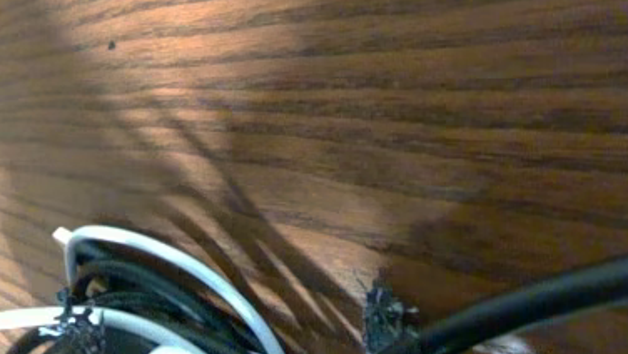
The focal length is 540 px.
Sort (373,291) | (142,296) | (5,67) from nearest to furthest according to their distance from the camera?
(373,291), (142,296), (5,67)

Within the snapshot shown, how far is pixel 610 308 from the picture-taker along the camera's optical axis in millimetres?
77

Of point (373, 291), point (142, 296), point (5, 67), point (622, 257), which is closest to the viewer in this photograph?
point (622, 257)

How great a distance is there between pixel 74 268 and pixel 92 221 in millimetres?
14

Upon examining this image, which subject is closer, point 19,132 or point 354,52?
point 354,52

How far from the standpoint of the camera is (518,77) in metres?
0.074

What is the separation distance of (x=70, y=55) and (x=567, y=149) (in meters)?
0.115

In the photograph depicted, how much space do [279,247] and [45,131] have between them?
0.291 ft

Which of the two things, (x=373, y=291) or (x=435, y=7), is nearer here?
(x=435, y=7)

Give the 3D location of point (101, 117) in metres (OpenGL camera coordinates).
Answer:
(-0.054, 0.015, -0.132)

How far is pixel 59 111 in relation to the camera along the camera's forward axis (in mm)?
144

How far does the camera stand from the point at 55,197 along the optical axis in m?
0.159

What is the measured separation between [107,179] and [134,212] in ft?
0.042

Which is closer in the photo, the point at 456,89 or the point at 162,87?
the point at 456,89

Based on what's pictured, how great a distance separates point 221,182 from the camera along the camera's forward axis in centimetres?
11.3

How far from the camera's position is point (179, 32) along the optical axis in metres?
0.107

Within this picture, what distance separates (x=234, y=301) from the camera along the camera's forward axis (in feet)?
0.391

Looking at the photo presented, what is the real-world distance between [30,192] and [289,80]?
0.390 feet

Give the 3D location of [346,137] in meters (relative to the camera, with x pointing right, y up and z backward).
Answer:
(0.005, 0.007, -0.092)

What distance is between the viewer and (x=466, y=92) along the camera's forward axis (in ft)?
0.258

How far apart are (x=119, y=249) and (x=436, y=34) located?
102 millimetres

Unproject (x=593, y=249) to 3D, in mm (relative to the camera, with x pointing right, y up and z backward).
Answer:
(35, -9, -76)

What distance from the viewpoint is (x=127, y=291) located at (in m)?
0.129
